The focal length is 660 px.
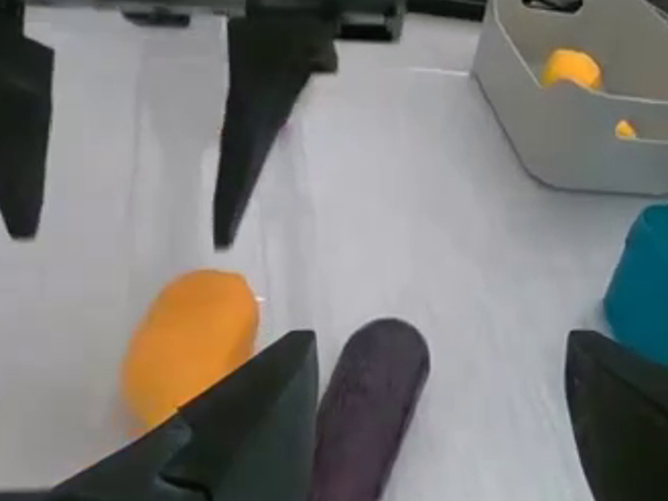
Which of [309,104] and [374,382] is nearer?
[374,382]

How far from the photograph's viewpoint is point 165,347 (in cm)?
26.1

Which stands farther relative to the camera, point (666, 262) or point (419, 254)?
point (419, 254)

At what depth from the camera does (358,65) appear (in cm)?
53.3

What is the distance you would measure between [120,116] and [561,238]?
0.295m

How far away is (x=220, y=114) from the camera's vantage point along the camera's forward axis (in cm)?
45.0

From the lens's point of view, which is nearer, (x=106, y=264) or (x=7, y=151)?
(x=7, y=151)

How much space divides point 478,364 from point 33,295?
8.62 inches

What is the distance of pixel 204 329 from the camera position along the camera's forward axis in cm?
26.6

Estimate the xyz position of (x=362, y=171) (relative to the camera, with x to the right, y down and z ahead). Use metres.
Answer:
(0.020, -0.052, 0.433)

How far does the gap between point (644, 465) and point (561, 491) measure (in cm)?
23.8

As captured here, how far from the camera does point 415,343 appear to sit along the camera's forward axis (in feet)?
0.955

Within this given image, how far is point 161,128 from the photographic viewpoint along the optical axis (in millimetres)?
426

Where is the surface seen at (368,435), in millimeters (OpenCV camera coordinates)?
(14, 73, 261)

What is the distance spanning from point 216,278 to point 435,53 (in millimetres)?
374

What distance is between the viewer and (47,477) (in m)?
0.259

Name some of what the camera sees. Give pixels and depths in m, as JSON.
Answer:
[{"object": "eggplant", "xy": [358, 424], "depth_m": 0.263}, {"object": "orange fruit", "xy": [191, 341], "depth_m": 0.263}]

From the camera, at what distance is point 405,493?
0.277 metres
